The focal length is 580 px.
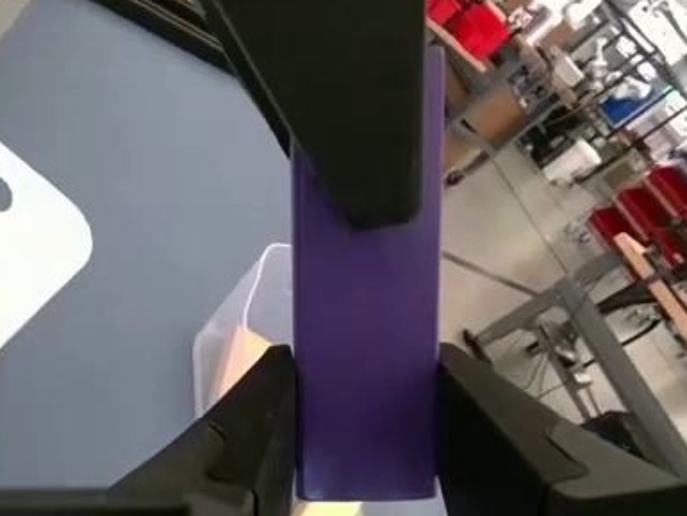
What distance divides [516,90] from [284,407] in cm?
374.4

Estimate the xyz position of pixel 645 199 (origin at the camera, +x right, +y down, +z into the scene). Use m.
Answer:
(2.465, -0.481, 4.947)

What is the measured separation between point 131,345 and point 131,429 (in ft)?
0.164

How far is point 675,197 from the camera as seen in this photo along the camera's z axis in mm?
4846

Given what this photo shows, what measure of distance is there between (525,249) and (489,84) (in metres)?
1.527

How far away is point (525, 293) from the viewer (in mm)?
3800

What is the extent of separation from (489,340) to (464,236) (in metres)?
0.985

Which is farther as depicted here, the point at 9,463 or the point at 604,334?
the point at 604,334

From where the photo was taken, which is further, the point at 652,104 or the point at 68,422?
the point at 652,104

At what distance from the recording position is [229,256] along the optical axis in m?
0.425

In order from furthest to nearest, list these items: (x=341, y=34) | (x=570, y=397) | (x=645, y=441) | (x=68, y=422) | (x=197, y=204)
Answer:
(x=570, y=397) → (x=645, y=441) → (x=197, y=204) → (x=68, y=422) → (x=341, y=34)

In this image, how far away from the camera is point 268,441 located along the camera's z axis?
67 mm

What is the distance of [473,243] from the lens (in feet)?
11.895

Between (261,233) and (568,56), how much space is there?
11.483 ft

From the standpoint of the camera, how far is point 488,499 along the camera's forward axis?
7.2 cm

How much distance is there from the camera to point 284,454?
74 millimetres

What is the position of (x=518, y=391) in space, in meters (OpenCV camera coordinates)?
(0.025, 0.019, 0.084)

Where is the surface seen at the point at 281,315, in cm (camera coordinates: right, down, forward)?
(-4.2, 3.8, 37.8)

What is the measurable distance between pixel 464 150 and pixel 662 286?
5.723 feet

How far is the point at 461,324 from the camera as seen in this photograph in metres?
2.788

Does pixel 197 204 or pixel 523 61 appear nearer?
pixel 197 204

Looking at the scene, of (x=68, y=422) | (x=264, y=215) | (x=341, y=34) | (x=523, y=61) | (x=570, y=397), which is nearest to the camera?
(x=341, y=34)

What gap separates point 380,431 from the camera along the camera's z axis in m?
0.092
